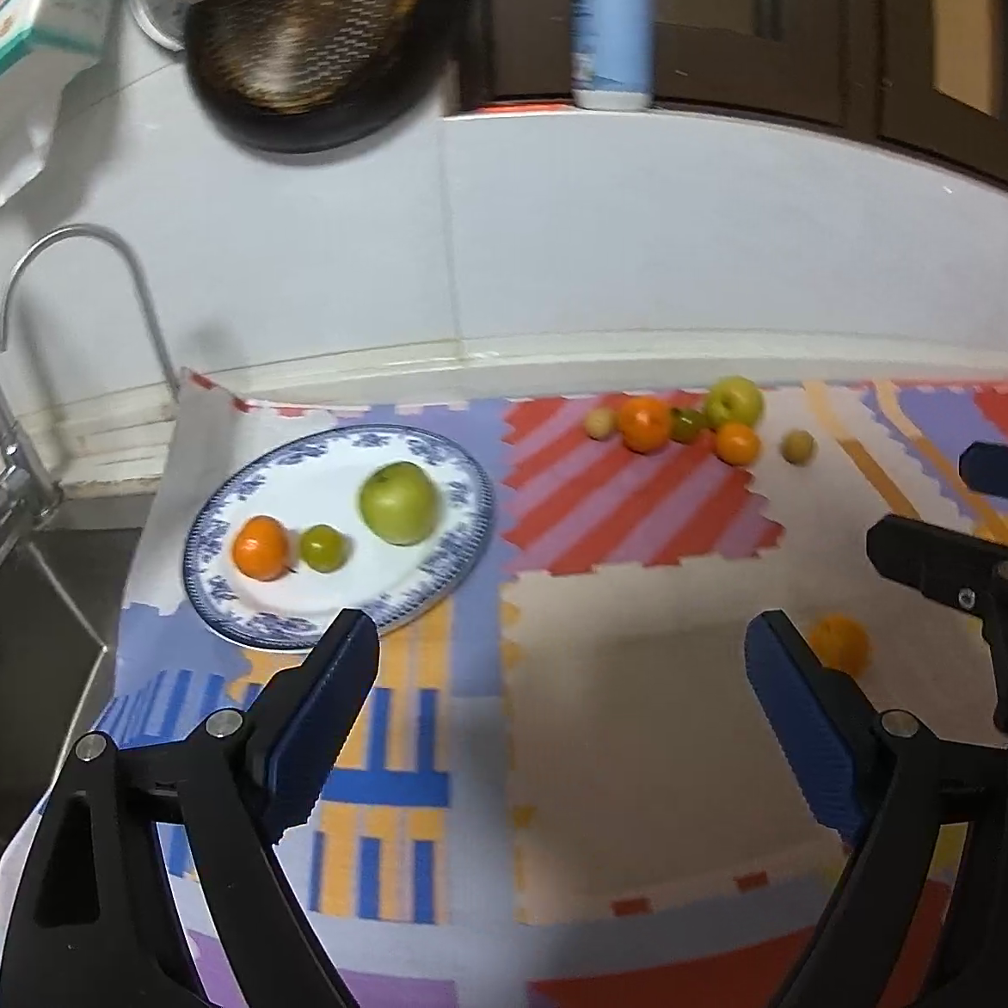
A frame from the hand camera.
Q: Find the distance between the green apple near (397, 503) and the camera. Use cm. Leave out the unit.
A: 29.3
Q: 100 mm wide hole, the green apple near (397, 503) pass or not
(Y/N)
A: Y
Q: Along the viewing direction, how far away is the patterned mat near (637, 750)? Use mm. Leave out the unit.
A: 212
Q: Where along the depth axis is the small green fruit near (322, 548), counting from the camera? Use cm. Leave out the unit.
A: 28.8
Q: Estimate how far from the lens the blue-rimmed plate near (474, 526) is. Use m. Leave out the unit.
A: 0.313
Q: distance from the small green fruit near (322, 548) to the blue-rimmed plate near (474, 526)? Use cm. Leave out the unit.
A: 9.3
